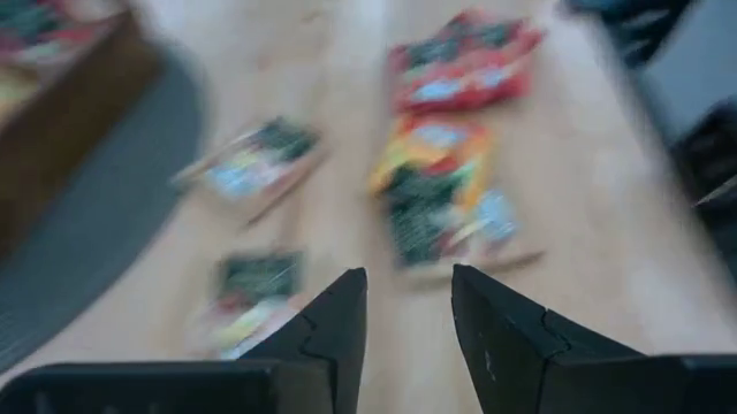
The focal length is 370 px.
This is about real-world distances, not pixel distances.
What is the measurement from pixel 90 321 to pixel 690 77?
1.381ft

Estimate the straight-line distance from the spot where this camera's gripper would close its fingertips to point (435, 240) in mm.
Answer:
93

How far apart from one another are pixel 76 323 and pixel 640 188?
0.32 m

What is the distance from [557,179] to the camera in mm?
225

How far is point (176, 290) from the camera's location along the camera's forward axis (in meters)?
0.19

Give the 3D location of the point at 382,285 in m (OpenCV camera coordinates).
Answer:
(0.005, 0.038, 0.187)

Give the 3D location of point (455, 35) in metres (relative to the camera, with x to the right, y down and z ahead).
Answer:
(0.066, -0.140, 0.295)

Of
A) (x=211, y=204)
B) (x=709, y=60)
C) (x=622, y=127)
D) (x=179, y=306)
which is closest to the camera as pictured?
(x=179, y=306)

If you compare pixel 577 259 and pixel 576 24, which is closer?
pixel 577 259

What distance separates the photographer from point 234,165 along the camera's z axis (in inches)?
9.34

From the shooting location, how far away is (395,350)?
0.554ft

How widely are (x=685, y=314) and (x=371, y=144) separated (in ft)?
0.62

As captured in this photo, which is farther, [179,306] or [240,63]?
[240,63]

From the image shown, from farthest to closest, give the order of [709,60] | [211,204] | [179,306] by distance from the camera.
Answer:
[709,60], [211,204], [179,306]

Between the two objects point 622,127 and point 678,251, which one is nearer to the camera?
point 678,251

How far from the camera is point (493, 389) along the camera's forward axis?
0.08 metres

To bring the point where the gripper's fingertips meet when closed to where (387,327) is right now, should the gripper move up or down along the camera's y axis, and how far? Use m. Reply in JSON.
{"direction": "down", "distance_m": 0.036}

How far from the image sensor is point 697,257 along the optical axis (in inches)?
7.52

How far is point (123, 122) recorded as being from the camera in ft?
0.88

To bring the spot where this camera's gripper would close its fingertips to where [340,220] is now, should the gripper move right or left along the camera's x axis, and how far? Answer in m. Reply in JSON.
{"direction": "left", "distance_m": 0.028}

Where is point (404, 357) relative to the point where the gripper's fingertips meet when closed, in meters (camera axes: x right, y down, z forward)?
(0.005, 0.047, 0.058)

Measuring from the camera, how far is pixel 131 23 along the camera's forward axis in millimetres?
271

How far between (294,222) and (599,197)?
0.583ft

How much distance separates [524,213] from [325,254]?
114mm

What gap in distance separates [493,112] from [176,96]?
23.8 centimetres

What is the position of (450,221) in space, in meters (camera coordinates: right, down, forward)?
(0.043, 0.006, 0.205)

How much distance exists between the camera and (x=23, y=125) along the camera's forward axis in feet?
0.68
